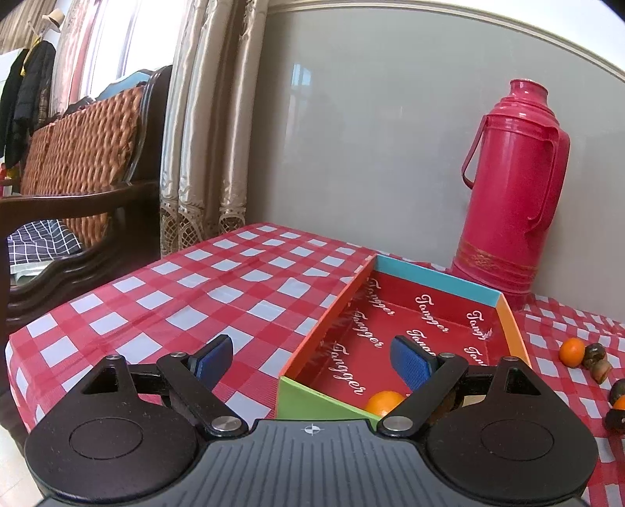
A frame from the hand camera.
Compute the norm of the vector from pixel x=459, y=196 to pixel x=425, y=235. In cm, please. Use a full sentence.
Measured in 3D, the distance from pixel x=459, y=196 to pixel x=425, y=235 is 10.6 cm.

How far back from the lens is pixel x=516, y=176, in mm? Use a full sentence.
Pixel x=516, y=176 appears at a camera distance of 322 mm.

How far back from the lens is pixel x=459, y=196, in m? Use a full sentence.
The distance from the camera to pixel x=459, y=196 is 0.500 m.

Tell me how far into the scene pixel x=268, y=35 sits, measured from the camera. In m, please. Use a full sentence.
The distance from the camera to pixel x=268, y=35 is 0.540 m.

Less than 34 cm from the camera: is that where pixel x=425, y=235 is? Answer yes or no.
no

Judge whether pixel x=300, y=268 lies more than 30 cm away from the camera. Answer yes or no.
yes

